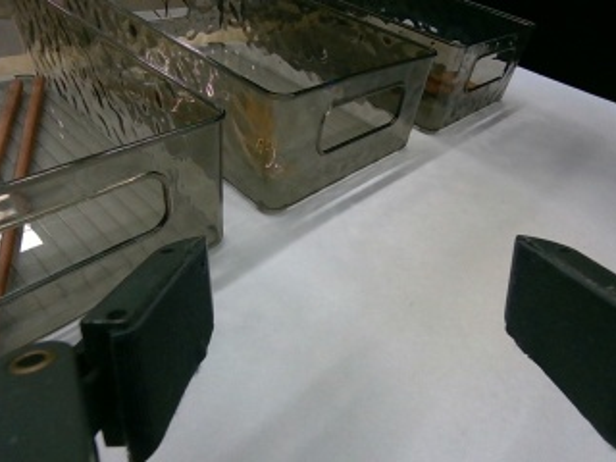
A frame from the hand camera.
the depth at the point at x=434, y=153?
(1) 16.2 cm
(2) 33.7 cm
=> (2)
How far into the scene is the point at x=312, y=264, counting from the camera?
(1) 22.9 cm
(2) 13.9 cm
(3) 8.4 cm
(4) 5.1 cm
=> (1)
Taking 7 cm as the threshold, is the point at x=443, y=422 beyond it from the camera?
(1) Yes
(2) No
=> (1)
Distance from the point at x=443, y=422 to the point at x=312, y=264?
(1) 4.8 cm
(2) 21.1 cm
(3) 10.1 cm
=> (3)
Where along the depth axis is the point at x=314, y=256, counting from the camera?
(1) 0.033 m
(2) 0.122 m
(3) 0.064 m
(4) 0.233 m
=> (4)
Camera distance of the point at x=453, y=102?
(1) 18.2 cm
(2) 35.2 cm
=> (2)
